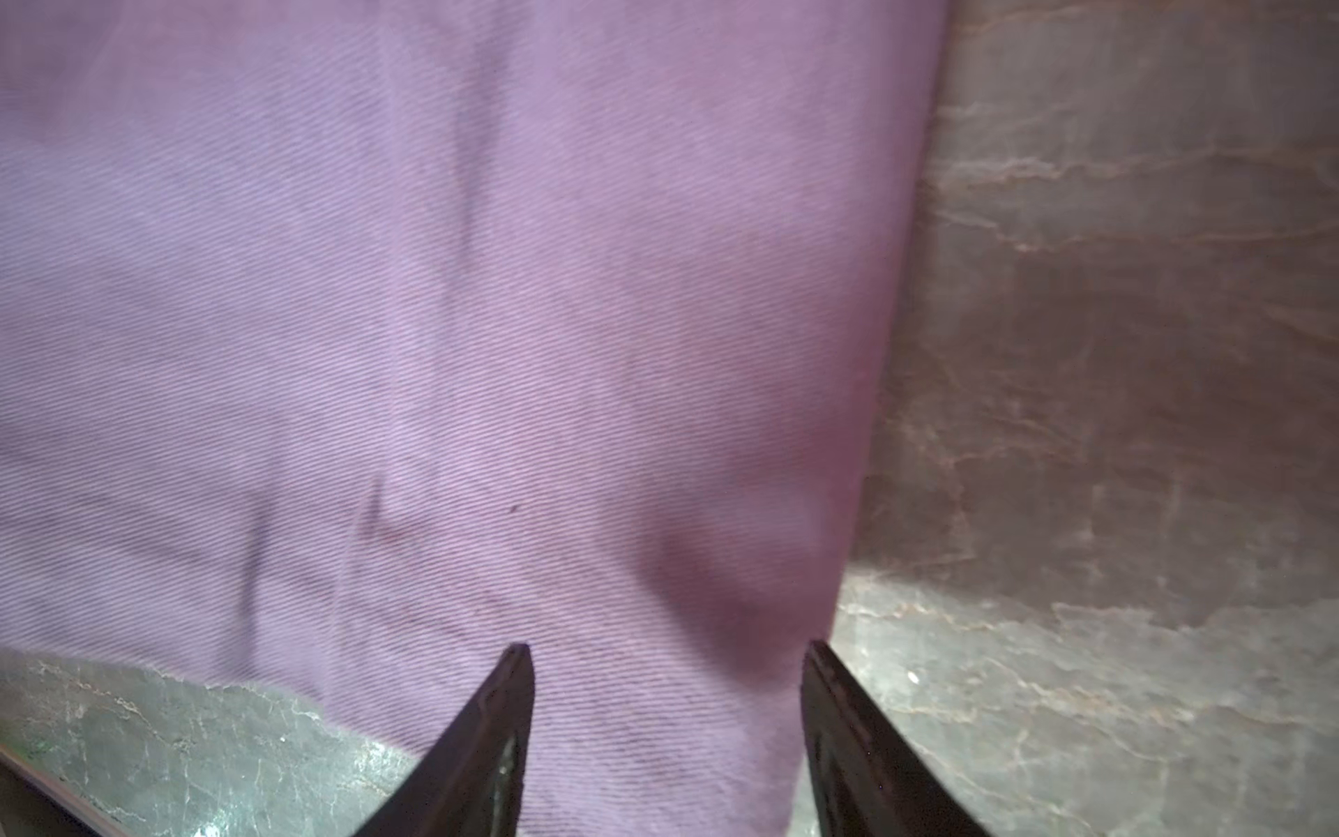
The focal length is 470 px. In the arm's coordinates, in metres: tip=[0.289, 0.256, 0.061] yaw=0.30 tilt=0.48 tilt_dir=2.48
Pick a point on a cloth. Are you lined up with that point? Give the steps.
Cloth: pixel (448, 283)
Where the gripper would land: (711, 576)
Error right in the picture ≈ -0.064 m
Error up in the picture ≈ 0.078 m
Picture right, in the arm's axes = (cos(yaw), sin(yaw)) = (cos(0.30), sin(0.30)) = (0.955, 0.296)
Picture up, in the arm's axes = (-sin(yaw), cos(yaw)) = (-0.296, 0.955)
Move = error right × picture right + error up × picture up = -0.064 × (0.955, 0.296) + 0.078 × (-0.296, 0.955) = (-0.084, 0.056) m
Goal = tip + move = (0.289, 0.256) + (-0.084, 0.056) = (0.205, 0.312) m
Distance to move = √((-0.084)² + 0.056²) = 0.101 m
Lined up (within 0.02 m)? 0.101 ≥ 0.02, so no
